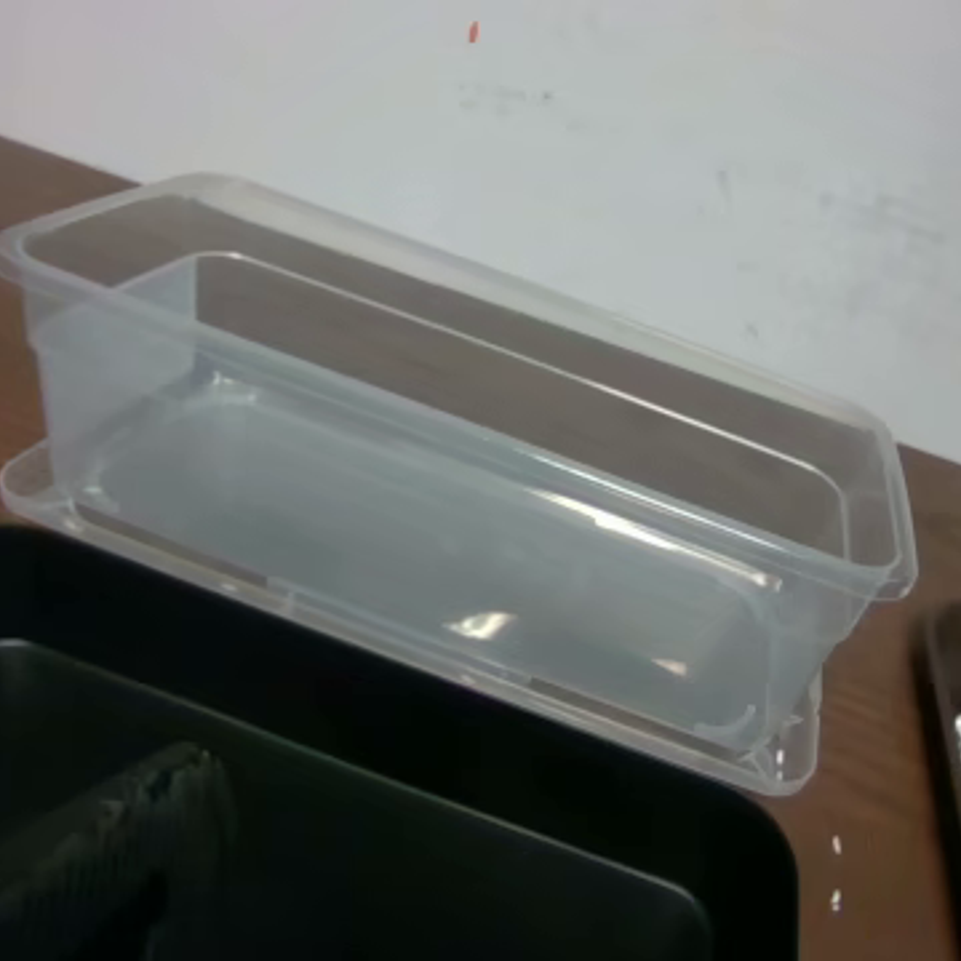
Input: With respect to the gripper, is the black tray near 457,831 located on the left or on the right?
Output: Left
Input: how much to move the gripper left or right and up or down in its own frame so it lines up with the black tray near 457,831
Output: 0.048 m to the left, 0.144 m down
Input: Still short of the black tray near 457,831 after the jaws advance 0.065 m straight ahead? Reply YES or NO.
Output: YES
